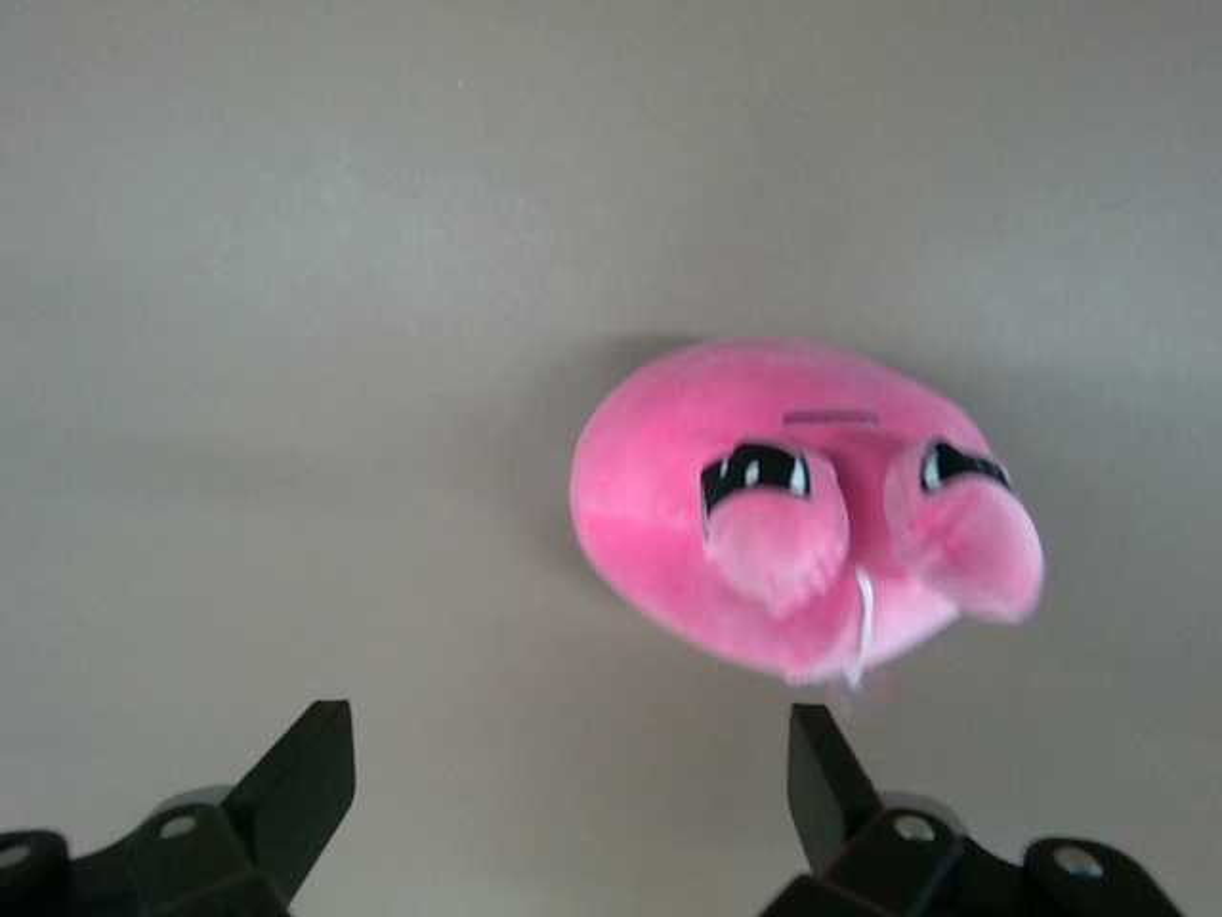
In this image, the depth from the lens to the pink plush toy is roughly 243 mm.
